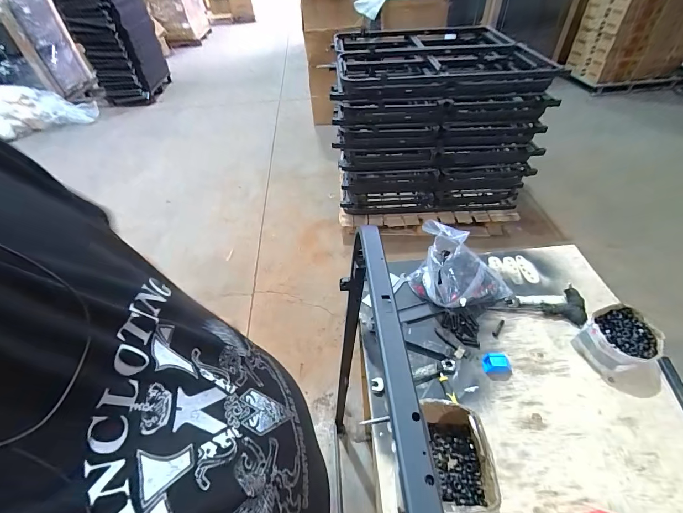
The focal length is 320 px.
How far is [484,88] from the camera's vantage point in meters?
1.586

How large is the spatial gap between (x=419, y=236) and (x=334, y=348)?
3.205 feet

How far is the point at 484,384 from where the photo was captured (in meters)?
0.655

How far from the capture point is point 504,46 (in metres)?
2.008

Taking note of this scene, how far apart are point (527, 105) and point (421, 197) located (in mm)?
724

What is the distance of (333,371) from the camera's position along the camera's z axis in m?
1.464

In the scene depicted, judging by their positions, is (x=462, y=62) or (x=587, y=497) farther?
(x=462, y=62)

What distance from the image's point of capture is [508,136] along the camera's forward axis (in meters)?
1.734

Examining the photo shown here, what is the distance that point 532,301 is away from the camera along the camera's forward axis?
2.532 ft

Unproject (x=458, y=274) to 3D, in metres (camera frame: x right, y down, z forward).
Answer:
(0.289, 0.043, 0.781)

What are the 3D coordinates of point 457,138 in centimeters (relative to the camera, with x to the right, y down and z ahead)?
(63.6, -64.6, 171.7)

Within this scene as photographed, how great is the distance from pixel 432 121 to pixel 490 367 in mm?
1383

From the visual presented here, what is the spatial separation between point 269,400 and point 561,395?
617mm

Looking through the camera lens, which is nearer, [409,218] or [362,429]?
[362,429]

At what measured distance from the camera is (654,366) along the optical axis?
2.177 feet

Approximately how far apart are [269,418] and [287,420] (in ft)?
0.086

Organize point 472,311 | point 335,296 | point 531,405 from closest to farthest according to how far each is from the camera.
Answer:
point 531,405 < point 472,311 < point 335,296

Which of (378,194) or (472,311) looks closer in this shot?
(472,311)

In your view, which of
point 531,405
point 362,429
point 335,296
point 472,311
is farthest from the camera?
point 335,296

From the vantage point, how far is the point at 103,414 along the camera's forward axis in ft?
0.622

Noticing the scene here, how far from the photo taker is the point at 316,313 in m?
1.704

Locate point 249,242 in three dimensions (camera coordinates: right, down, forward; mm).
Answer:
(-613, -96, 2169)

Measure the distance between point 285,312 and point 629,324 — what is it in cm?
142.3
